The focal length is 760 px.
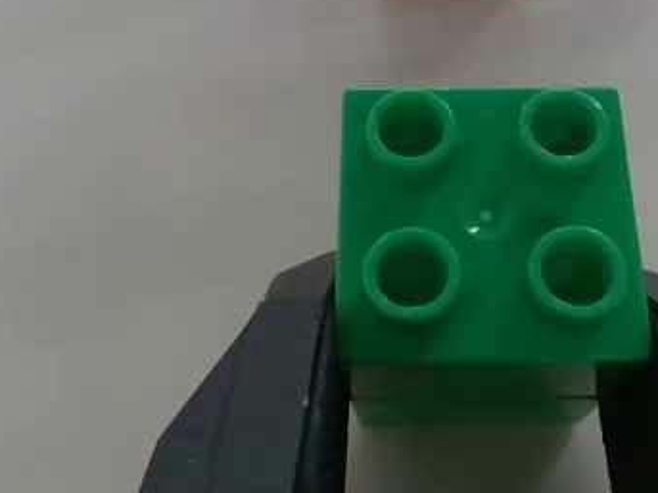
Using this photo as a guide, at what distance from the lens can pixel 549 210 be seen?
79 millimetres

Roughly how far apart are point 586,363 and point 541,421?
0.024m

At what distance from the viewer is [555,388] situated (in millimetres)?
82

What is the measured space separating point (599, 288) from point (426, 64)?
0.298 ft

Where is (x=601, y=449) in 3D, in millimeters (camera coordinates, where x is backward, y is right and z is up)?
(-90, 34, -25)

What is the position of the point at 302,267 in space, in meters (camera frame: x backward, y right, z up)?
(-0.089, -0.003, -0.002)

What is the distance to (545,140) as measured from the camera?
85 millimetres

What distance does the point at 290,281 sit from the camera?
0.085 meters

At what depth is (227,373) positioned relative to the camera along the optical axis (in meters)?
0.071

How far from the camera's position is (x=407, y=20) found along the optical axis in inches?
6.45

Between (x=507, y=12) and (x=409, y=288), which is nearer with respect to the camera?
(x=409, y=288)

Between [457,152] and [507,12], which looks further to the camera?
[507,12]

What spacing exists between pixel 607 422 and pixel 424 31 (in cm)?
10.1

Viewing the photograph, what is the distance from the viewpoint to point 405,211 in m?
0.081

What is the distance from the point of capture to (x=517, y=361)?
0.073 m

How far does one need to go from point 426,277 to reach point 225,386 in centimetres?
2.4

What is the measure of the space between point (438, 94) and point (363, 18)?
8.7cm

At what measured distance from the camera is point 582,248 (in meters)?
0.075

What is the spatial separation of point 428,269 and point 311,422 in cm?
2.1

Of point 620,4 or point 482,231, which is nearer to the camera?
point 482,231

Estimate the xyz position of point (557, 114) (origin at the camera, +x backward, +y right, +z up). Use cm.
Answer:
(-8.3, 2.6, 1.5)
